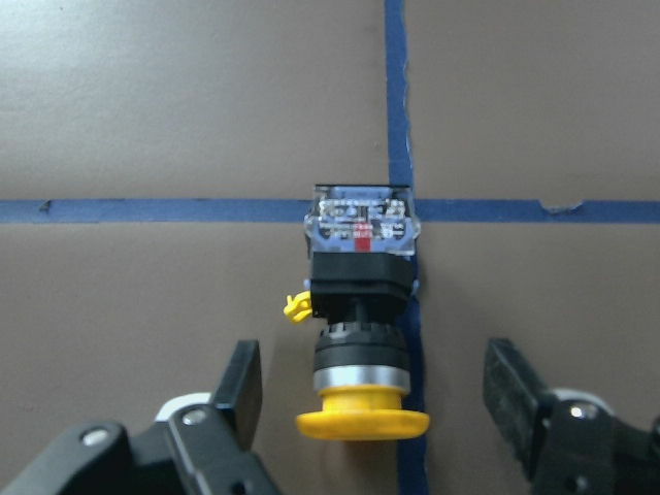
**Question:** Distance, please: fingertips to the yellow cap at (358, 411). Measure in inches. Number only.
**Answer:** 1.3

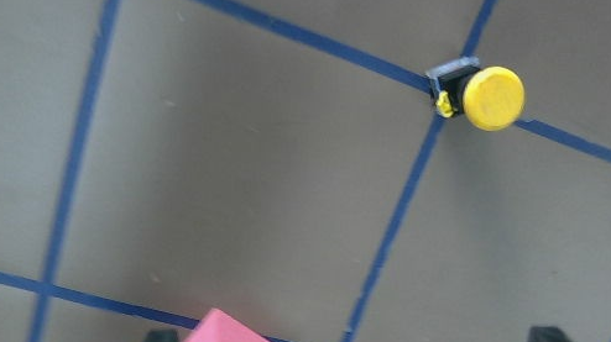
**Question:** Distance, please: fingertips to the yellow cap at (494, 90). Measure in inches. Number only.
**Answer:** 9.3

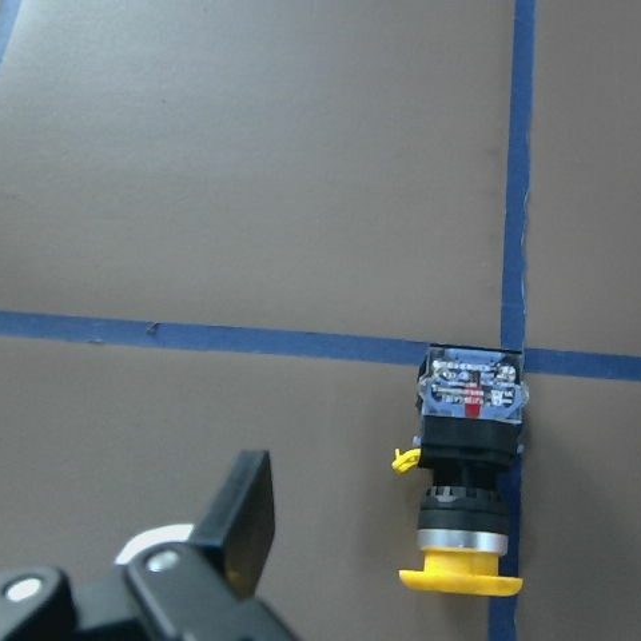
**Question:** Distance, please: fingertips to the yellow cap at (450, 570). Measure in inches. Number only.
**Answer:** 1.9

